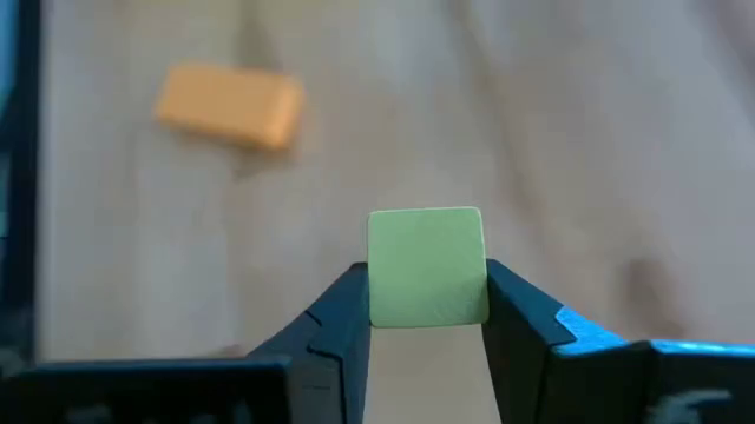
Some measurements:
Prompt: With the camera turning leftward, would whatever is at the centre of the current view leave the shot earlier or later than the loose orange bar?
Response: earlier

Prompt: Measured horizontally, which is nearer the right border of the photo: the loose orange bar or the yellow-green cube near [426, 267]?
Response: the yellow-green cube

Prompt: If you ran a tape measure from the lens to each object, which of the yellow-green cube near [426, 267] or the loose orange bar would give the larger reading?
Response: the loose orange bar

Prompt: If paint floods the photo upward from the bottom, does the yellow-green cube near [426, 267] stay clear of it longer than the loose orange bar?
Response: no

